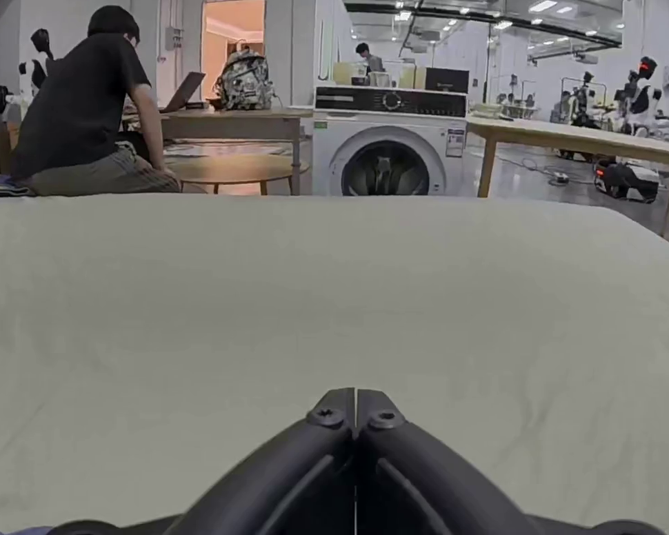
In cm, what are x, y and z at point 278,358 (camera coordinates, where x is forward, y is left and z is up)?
(40.9, 5.9, -9.7)

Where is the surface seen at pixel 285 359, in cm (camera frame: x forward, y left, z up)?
(40.9, 5.2, -9.8)

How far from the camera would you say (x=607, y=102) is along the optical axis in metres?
5.11

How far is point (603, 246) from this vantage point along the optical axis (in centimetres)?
69.8

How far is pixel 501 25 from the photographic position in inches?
245.88

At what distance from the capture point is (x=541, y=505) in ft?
0.78

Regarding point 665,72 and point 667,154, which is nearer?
point 667,154

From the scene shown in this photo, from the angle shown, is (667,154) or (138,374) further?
(667,154)

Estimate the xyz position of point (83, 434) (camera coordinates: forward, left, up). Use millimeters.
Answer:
(288, 223, -155)

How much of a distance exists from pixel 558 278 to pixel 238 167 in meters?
1.60

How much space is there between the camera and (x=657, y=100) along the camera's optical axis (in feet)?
9.22

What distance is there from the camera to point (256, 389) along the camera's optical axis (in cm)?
36.6

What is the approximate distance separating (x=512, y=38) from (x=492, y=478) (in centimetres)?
834.4

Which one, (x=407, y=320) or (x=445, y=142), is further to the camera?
(x=445, y=142)

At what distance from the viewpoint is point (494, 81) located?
265.54 inches

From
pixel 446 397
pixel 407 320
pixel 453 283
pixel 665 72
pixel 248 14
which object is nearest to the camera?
pixel 446 397

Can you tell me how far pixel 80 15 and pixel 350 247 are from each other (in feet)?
20.36

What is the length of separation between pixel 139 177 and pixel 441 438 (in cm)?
116.9

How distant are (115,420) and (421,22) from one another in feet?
27.37

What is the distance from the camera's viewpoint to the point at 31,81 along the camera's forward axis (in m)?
2.74

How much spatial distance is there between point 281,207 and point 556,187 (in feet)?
13.26

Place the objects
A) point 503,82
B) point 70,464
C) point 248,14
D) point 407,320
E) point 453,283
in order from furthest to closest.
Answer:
point 503,82, point 248,14, point 453,283, point 407,320, point 70,464

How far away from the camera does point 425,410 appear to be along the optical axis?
0.34 metres
